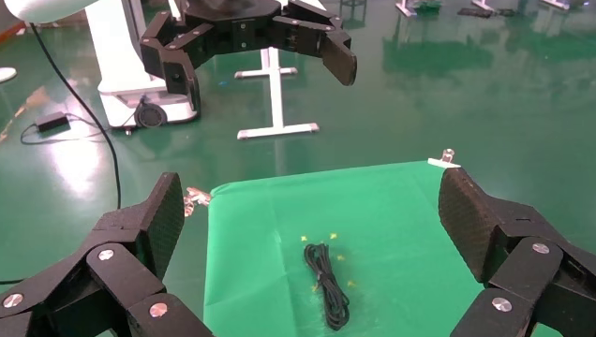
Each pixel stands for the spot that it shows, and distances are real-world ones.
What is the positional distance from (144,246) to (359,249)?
2.301ft

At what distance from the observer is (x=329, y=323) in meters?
0.65

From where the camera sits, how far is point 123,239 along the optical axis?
0.10 m

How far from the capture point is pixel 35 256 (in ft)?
4.18

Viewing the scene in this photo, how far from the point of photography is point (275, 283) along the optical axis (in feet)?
2.34

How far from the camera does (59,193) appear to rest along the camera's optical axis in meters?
1.55

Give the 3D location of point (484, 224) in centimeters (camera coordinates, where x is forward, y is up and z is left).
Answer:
(11.9, -1.6, -5.3)

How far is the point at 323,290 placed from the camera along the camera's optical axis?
0.70 m

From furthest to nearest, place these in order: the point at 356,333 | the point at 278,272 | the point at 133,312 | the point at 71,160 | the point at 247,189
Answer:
the point at 71,160, the point at 247,189, the point at 278,272, the point at 356,333, the point at 133,312

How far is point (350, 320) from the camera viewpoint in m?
0.66

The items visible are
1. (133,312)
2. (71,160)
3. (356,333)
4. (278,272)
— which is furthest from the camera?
(71,160)

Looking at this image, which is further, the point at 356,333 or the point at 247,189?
the point at 247,189

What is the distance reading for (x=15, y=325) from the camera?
78mm

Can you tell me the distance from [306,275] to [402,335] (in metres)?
0.19

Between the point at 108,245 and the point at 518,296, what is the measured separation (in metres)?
0.09

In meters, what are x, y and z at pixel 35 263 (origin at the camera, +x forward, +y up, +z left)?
(1.248, -0.298, 0.823)

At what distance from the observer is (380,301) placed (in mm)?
684

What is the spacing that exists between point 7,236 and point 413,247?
1.34 metres

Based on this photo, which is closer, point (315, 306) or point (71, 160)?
point (315, 306)

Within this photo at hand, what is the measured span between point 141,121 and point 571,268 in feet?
6.67

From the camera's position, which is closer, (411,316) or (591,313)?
(591,313)

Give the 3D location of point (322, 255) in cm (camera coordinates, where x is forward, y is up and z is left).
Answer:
(76.8, -16.1, -4.5)

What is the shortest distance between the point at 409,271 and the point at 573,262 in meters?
0.67
